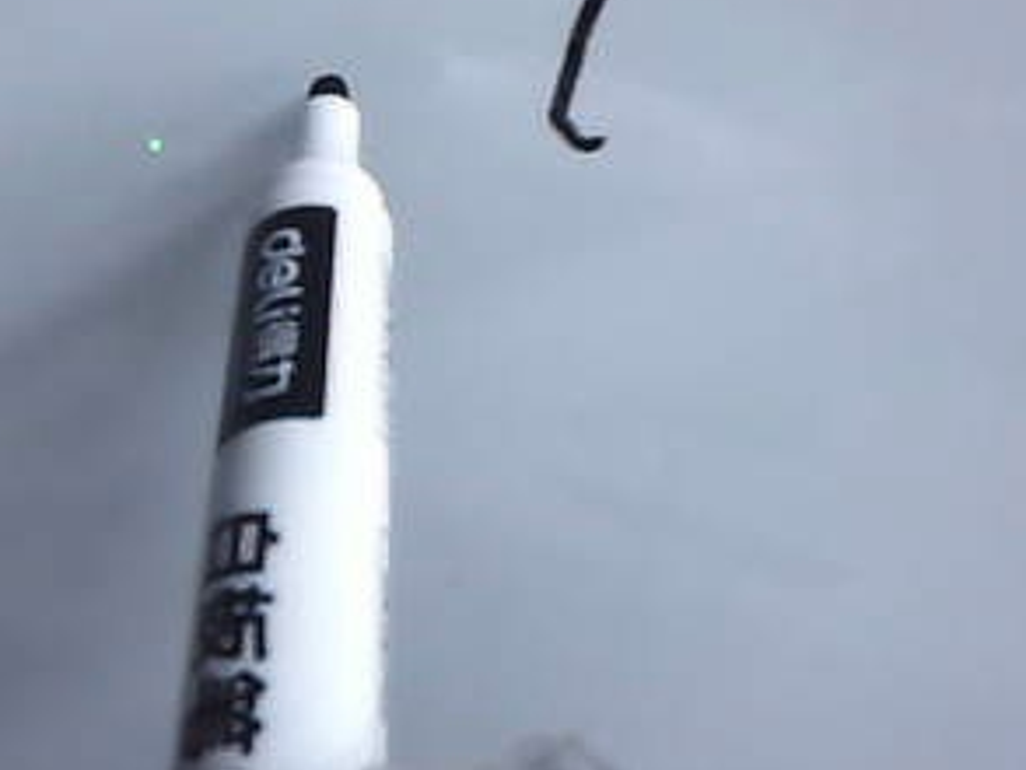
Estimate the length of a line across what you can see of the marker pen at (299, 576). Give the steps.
Physical span ≈ 1.3 cm
Endpoints: (201, 563), (382, 588)
Apparent span = √((382 - 201)² + (588 - 563)²) = 183 px
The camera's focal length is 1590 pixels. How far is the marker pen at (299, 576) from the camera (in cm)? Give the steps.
Depth = focal length · physical span / apparent span = 1590 · 1.3 / 183 = 11.3 cm
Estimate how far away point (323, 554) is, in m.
0.12
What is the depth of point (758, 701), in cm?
18.3
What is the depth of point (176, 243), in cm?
19.3
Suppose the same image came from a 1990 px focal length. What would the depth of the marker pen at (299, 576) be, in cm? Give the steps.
Depth = focal length · physical span / apparent span = 1990 · 1.3 / 183 = 14.1 cm
